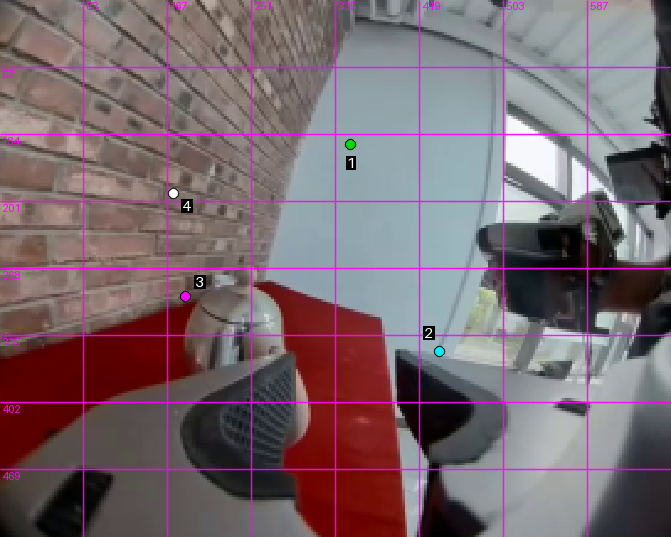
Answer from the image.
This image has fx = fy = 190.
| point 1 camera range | 36 inches |
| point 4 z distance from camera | 15 inches |
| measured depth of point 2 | 38 inches |
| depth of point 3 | 20 inches |
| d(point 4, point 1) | 34 inches |
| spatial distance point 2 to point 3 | 47 inches |
